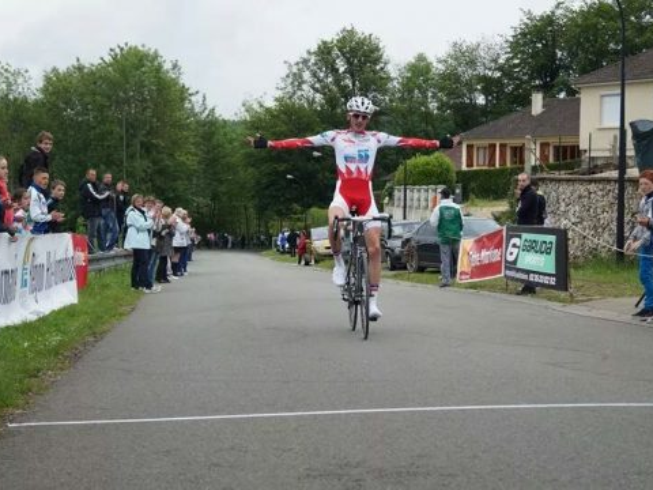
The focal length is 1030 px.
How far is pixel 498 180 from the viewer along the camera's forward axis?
6255cm

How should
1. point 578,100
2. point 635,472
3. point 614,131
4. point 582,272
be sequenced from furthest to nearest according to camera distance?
point 578,100 → point 614,131 → point 582,272 → point 635,472

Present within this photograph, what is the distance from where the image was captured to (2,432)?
21.0 feet

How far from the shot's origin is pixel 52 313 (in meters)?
13.5

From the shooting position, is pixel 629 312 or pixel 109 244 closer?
pixel 629 312

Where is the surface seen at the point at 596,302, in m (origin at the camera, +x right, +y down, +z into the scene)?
(4.18, 0.90, 15.88)

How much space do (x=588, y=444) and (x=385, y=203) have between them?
6721cm

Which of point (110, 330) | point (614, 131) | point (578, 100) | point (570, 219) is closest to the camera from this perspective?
point (110, 330)

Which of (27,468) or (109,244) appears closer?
(27,468)

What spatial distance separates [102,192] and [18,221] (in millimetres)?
8867

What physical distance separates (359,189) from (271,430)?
18.5ft

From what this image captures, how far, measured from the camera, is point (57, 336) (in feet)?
36.3

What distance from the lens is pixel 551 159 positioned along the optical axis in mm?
77905

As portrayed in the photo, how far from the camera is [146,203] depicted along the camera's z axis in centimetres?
2315

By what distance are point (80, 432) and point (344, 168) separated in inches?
229

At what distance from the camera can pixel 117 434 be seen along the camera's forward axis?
20.5 feet

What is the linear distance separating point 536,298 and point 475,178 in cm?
4807

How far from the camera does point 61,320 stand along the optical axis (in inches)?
504

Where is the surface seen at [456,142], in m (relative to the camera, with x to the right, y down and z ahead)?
(1.49, -1.18, 11.76)

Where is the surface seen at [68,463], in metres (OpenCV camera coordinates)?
(-1.39, 1.18, 5.56)

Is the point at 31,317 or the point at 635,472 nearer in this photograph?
the point at 635,472

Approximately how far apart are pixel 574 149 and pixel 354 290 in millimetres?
67848

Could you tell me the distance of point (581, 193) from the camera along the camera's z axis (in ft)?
92.2
